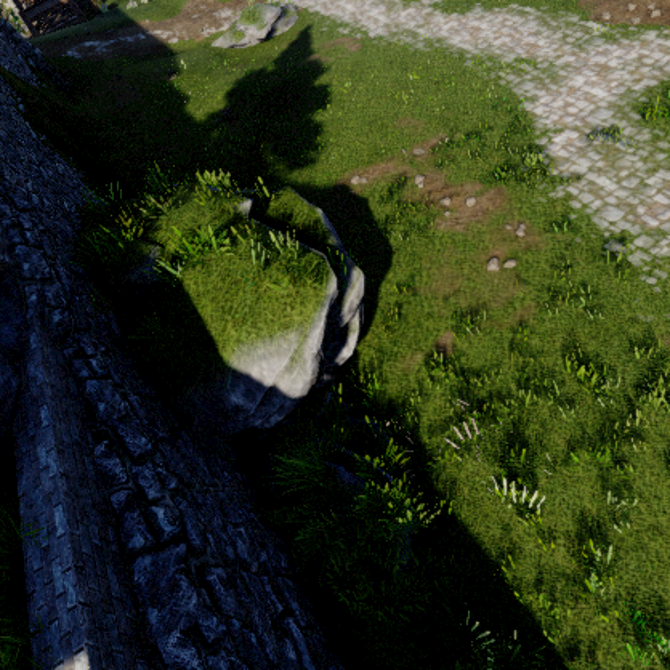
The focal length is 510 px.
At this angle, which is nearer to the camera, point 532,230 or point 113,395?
point 113,395

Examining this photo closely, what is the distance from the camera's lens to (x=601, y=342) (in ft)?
33.1

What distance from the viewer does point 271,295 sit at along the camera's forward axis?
8.51 metres

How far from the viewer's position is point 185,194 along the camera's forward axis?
10.6 m

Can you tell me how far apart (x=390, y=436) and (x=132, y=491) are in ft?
16.7

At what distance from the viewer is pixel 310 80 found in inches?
774

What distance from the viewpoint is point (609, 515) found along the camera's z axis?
8.40 metres

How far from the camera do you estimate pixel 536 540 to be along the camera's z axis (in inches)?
334

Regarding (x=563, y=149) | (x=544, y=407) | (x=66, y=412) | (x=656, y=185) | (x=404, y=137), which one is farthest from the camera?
(x=404, y=137)

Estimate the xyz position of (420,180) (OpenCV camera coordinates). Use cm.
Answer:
(237, -437, 1429)

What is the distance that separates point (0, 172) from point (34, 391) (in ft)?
17.4

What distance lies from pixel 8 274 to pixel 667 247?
12484 millimetres

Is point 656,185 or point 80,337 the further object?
point 656,185

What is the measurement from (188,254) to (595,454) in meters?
7.83

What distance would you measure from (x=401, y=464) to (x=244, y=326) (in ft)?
13.1

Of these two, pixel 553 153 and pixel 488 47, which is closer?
pixel 553 153

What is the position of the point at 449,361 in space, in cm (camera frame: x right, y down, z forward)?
(234, 52, 1078)

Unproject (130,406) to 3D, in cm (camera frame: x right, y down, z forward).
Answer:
(-315, 108, 781)

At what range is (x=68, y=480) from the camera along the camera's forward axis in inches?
225

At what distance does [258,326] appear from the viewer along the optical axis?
825cm

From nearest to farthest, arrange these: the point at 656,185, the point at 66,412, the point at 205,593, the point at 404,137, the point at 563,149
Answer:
the point at 205,593 → the point at 66,412 → the point at 656,185 → the point at 563,149 → the point at 404,137

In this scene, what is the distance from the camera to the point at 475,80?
1655cm

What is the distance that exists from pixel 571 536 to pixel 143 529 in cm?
642
